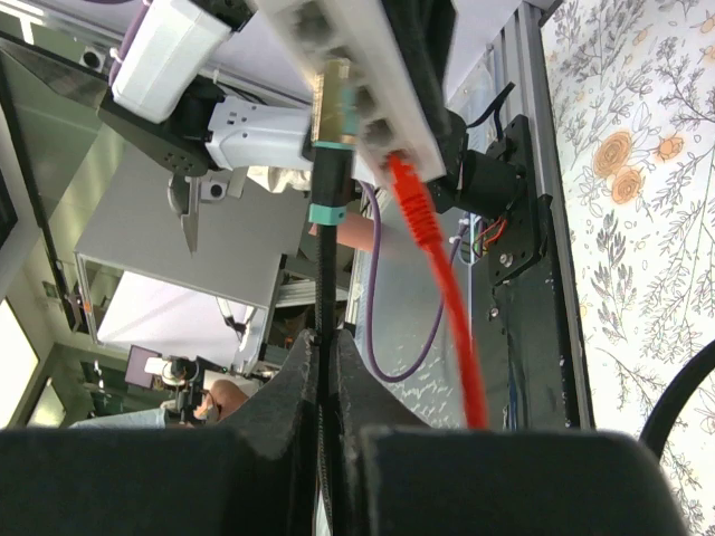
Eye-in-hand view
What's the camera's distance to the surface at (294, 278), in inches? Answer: 100.7 in
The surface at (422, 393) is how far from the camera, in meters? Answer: 0.595 m
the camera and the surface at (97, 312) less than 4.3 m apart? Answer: Yes
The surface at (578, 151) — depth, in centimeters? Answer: 46.1 cm
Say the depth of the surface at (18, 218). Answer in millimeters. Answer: 3851 mm
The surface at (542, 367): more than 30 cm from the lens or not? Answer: Yes
